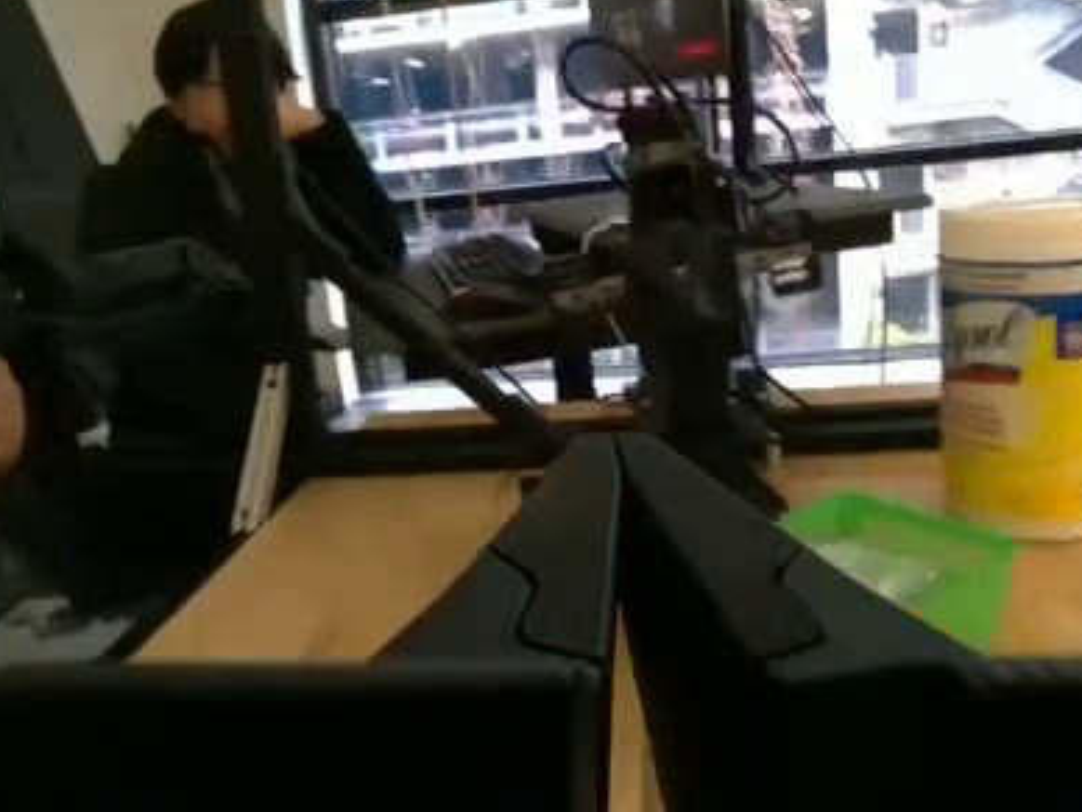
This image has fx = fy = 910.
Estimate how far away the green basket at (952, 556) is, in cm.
49.5
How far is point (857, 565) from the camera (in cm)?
48.7
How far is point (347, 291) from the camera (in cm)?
81.8
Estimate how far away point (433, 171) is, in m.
3.817
